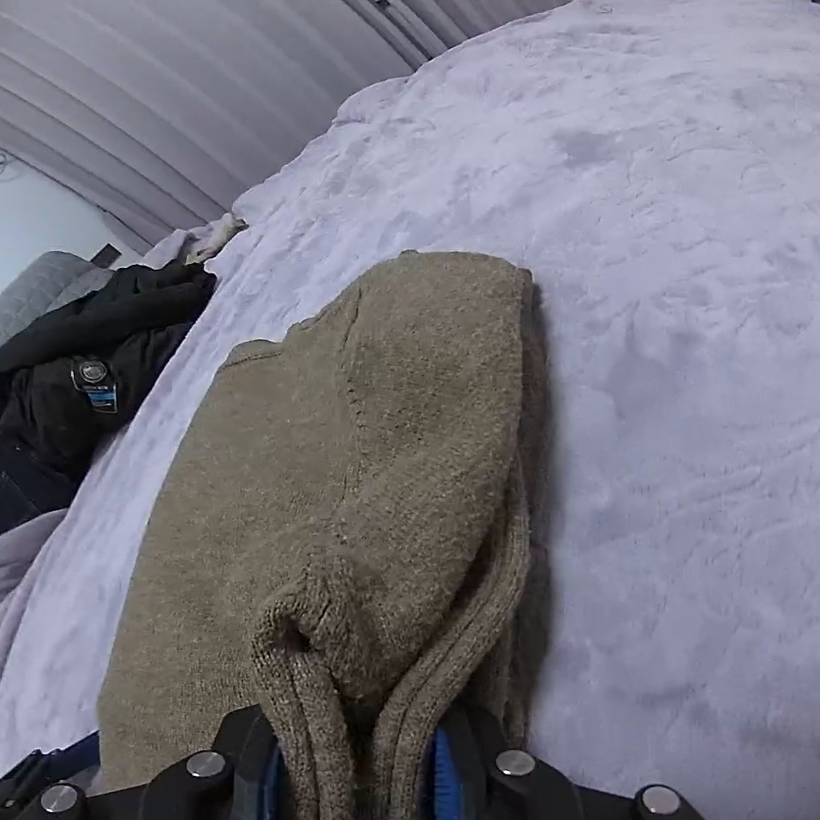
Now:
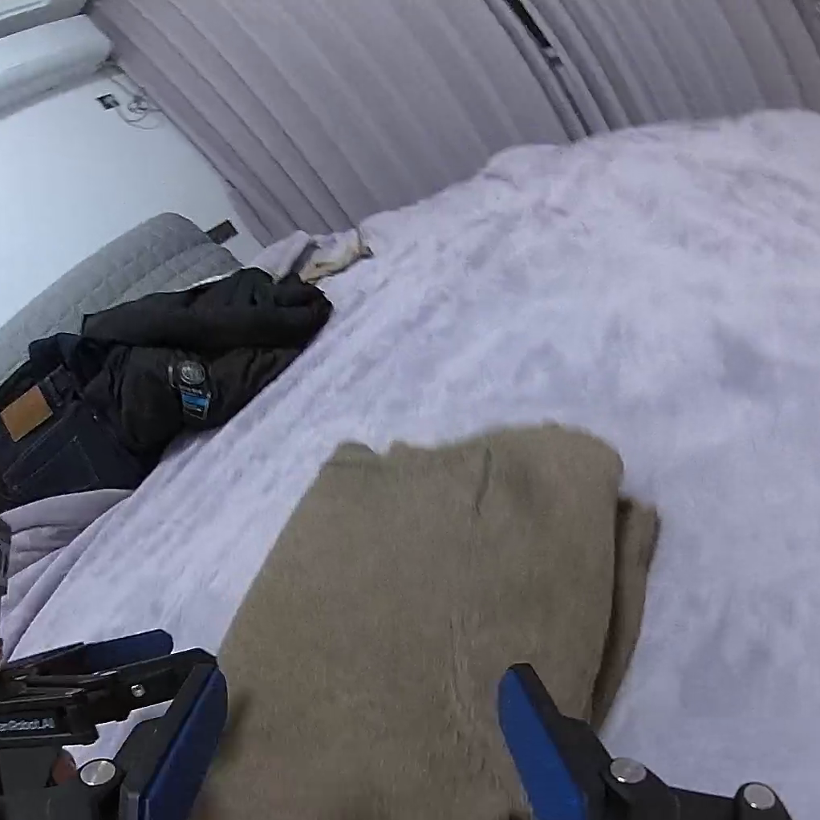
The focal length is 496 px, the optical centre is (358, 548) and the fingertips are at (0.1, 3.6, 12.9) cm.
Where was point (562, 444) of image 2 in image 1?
[427, 264]
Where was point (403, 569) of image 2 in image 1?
[295, 436]
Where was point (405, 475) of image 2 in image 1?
[295, 350]
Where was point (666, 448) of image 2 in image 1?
[526, 229]
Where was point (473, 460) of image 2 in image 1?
[348, 304]
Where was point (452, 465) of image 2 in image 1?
[332, 320]
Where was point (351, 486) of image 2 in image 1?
[244, 379]
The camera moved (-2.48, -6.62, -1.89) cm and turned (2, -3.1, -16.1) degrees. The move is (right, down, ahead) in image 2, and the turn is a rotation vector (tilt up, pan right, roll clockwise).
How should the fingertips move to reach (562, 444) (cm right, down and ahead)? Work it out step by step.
In image 1: (427, 264)
Lens distortion: too large to triangulate
Depth by eye ≈ 20.7 cm
Right of the camera ≈ 9.2 cm
Down from the camera ≈ -4.7 cm
From the fingertips = (right, down, depth) - fingertips = (9.2, -4.7, 20.7) - (0.1, 3.6, 12.9) = (9.1, -8.3, 7.8) cm
Would closing now pinch that exact spot? no
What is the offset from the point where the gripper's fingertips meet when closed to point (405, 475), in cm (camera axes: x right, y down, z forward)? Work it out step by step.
In image 1: (295, 350)
Lens distortion: too large to triangulate
Depth by eye ≈ 28.4 cm
Right of the camera = (x - centre x) × depth / focal length = (405 - 358) × 28.4 / 496 = 2.7 cm
Down from the camera = (y - centre y) × depth / focal length = (475 - 548) × 28.4 / 496 = -4.2 cm
From the fingertips = (right, down, depth) - fingertips = (2.7, -4.2, 28.4) - (0.1, 3.6, 12.9) = (2.6, -7.8, 15.5) cm
Would closing now pinch that exact spot? no
